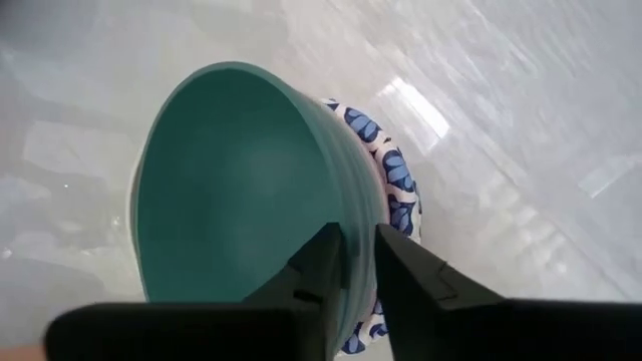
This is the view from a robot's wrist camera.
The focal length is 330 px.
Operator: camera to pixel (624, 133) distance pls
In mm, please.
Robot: 220 millimetres
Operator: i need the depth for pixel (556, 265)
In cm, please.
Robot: 22.6 centimetres
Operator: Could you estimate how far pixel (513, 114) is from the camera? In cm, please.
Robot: 24.0 centimetres
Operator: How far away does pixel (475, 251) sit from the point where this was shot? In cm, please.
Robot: 24.1 centimetres
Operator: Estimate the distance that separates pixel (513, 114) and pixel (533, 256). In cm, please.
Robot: 10.4 centimetres
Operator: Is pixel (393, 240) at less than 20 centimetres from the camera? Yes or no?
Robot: yes
